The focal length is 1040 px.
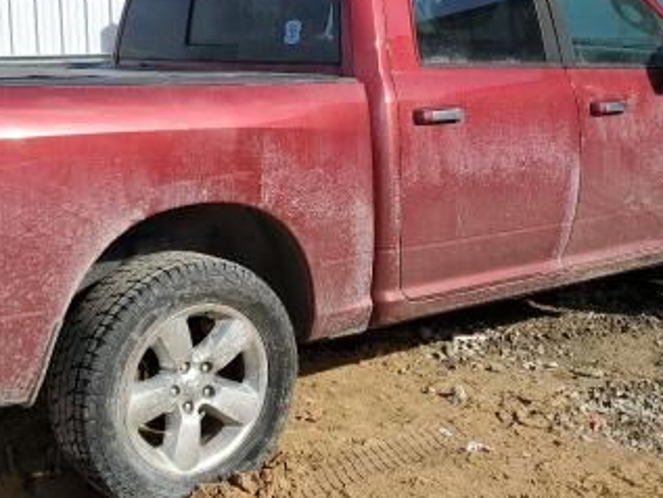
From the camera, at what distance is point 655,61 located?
16.1 feet

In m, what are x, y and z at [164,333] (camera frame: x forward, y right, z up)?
(3.22, -0.52, -0.26)

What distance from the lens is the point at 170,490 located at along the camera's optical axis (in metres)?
3.29

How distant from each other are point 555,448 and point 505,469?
0.29 m

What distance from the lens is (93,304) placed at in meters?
3.12

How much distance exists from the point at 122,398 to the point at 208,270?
0.48 metres

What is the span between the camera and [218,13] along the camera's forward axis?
4.39 m

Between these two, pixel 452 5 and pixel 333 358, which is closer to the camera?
pixel 452 5

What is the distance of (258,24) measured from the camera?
4.16 meters

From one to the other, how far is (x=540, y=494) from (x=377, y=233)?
41.8 inches

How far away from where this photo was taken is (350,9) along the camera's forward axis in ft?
12.4

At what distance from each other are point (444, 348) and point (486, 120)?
4.55 feet

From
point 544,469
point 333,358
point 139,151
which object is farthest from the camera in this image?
point 333,358

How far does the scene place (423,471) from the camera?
3.70 metres

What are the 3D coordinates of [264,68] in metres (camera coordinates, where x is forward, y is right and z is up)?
(4.08, -0.26, 0.71)

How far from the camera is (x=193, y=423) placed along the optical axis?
3.35 m

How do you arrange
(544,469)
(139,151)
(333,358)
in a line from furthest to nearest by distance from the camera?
(333,358), (544,469), (139,151)

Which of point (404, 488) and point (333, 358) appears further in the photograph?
point (333, 358)

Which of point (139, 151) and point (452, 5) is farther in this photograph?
point (452, 5)

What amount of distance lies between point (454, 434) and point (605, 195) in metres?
1.37

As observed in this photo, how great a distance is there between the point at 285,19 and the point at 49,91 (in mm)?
1321

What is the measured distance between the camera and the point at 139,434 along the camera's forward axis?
10.8 ft

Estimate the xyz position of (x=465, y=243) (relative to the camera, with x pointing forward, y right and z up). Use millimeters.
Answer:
(4111, 524, 21)
